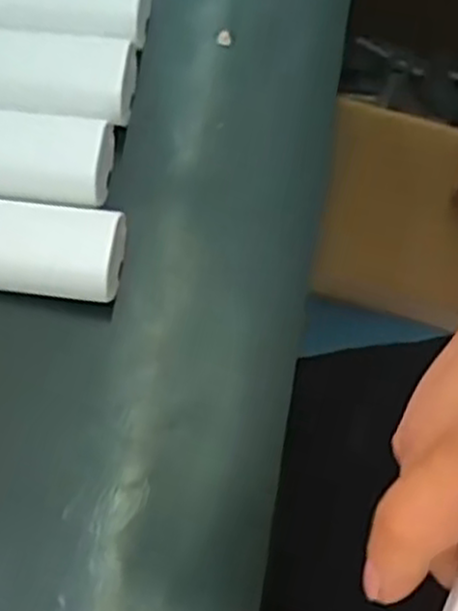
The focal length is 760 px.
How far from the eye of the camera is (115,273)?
276 mm

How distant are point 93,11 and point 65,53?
20mm

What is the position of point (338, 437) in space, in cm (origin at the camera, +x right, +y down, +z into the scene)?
(6.5, 7.9, 44.4)

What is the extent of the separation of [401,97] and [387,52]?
65 mm

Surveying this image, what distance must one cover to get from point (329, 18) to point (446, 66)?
0.90 meters

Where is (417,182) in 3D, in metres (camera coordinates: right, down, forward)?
(0.162, -0.101, 0.688)

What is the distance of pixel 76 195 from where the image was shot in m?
0.28

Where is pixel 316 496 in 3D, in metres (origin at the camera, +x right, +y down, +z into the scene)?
(0.052, 0.115, 0.442)

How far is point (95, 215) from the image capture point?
27.4cm

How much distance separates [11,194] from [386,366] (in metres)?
0.29

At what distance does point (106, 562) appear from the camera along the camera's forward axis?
9.70 inches

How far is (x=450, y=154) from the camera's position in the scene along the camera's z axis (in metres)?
0.69

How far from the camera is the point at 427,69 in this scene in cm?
112.9

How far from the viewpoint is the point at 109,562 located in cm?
24.6

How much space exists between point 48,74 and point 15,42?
0.061 feet

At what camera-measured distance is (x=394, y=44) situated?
3.836 ft

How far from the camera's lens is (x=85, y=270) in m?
0.27
